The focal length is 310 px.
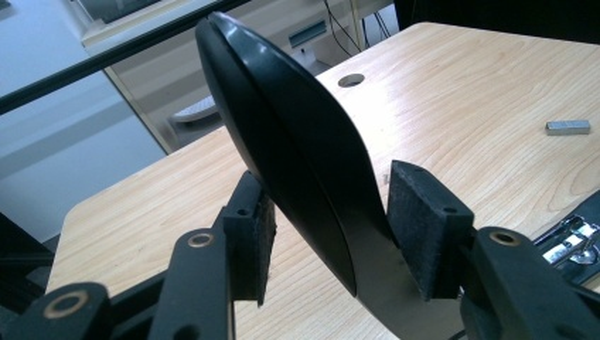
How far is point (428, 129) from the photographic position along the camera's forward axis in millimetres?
404

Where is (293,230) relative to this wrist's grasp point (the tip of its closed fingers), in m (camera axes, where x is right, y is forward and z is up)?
(-0.018, 0.233, -0.061)

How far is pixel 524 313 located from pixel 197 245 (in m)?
0.061

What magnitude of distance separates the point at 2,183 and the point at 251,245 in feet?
5.439

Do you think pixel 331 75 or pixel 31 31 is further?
pixel 31 31

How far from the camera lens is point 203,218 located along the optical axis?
408 mm

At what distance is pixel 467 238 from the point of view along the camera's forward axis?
7.3 cm

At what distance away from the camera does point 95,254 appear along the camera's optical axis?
16.56 inches

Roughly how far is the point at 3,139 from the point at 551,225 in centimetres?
163.6

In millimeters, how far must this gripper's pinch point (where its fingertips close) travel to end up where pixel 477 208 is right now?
246

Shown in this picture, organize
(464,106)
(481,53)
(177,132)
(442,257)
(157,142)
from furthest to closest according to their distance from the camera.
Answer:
(177,132)
(157,142)
(481,53)
(464,106)
(442,257)

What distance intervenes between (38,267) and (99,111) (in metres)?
0.661

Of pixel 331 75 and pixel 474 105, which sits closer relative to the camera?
pixel 474 105

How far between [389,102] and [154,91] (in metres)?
1.227

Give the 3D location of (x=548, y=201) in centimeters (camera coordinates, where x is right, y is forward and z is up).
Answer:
(22.7, 27.9, -3.0)

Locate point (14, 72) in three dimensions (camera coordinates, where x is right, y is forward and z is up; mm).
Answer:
(-1017, 1087, 343)

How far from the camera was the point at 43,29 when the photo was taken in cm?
107.4

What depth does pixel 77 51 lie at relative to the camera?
3.751 feet

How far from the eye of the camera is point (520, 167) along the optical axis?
1.034 feet

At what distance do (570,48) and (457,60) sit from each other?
0.144m

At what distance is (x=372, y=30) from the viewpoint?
1741 mm

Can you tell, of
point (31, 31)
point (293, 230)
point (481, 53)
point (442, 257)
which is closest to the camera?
point (442, 257)

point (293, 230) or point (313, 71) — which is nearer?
point (293, 230)

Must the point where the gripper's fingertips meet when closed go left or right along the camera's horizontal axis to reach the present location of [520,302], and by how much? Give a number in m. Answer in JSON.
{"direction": "right", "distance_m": 0.026}

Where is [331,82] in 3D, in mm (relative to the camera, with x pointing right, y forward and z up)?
(59, 587, 165)

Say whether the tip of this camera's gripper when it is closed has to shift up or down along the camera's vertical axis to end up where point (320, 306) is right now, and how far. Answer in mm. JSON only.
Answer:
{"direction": "down", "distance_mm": 115}

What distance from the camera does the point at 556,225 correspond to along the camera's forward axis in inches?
9.80
